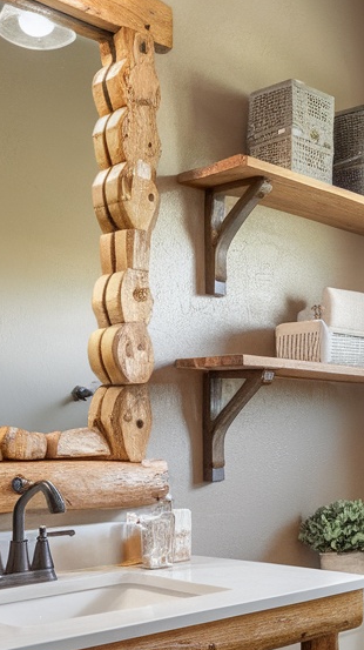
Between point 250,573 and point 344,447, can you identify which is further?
point 344,447

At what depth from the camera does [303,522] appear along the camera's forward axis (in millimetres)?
2401

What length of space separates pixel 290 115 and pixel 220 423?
0.78 metres

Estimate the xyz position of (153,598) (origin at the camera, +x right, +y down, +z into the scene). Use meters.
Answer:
(-0.06, 0.54, 1.68)

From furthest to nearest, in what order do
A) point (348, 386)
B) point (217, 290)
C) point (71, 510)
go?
point (348, 386), point (217, 290), point (71, 510)

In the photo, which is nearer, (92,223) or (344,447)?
(92,223)

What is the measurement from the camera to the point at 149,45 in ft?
6.93

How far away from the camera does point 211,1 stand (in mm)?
2361

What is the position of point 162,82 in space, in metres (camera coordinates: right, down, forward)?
(-0.04, -0.56, 2.20)

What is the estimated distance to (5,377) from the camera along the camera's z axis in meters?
1.79

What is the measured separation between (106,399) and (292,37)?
1.24 meters

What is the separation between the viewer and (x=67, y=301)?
1.93 m

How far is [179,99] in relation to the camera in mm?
2234

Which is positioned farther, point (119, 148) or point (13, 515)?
point (119, 148)

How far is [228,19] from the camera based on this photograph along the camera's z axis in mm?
2397

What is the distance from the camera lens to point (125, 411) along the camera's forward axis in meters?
1.94

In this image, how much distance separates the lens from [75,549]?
1.84m

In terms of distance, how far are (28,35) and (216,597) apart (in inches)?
47.6

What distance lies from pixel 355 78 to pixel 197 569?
166cm

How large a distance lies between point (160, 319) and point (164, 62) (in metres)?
0.61

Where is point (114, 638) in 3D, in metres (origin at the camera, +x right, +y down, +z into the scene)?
(-0.10, 0.45, 1.23)

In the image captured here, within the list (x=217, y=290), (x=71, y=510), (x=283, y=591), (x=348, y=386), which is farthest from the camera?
(x=348, y=386)

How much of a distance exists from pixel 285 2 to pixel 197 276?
88 cm
